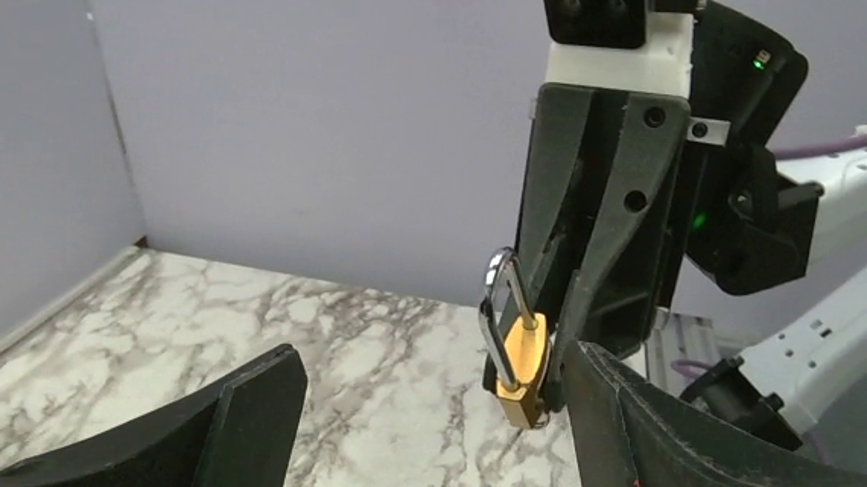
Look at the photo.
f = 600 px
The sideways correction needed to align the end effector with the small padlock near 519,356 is 2.5 cm right.
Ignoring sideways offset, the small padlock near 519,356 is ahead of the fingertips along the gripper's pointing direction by 1.8 cm.
